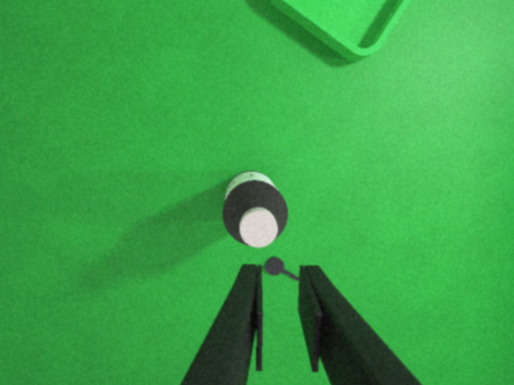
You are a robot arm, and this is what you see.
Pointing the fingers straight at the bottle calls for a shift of 0.5 inches left and 0.1 inches up.
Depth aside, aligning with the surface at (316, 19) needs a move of 2.1 inches right and 7.6 inches up.
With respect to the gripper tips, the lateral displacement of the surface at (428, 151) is 8.3 inches right.
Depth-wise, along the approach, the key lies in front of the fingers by 11.1 inches.
